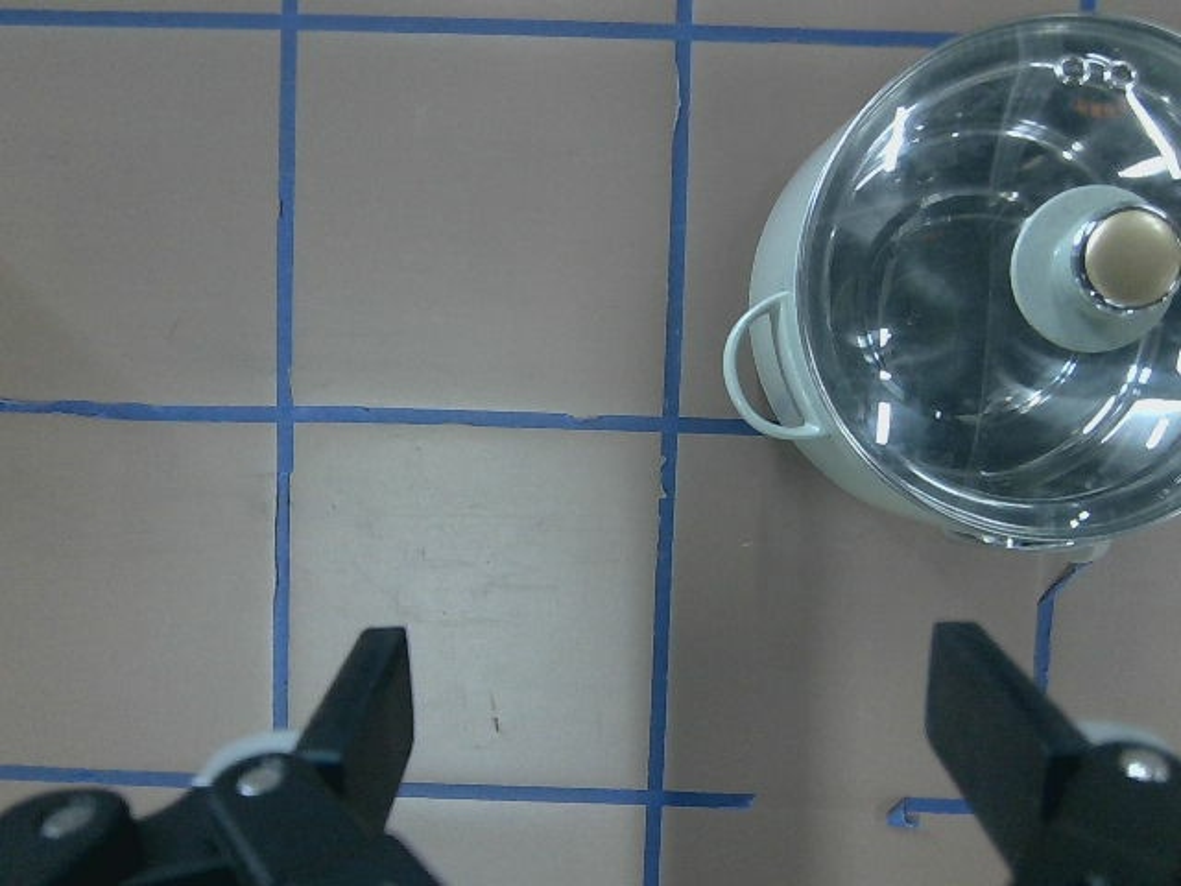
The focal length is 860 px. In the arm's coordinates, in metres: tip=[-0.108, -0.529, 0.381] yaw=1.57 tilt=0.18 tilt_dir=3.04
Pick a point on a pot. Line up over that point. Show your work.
Pot: pixel (783, 279)
Spot straight below the gripper: (628, 484)
Gap right in the image ≈ 0.073 m
Gap up in the image ≈ 0.107 m
Image right, in the arm's axes = (cos(yaw), sin(yaw)) = (cos(1.57), sin(1.57)) = (0.001, 1.000)
Image up, in the arm's axes = (-sin(yaw), cos(yaw)) = (-1.000, 0.001)
Move = gap right * image right + gap up * image up = 0.073 * (0.001, 1.000) + 0.107 * (-1.000, 0.001) = (-0.107, 0.073) m
Target = tip + move = (-0.108, -0.529) + (-0.107, 0.073) = (-0.215, -0.456) m
Distance to move = sqrt((-0.107)^2 + 0.073^2) = 0.130 m
Lined up already (within 0.02 m)? 0.130 >= 0.02, so no
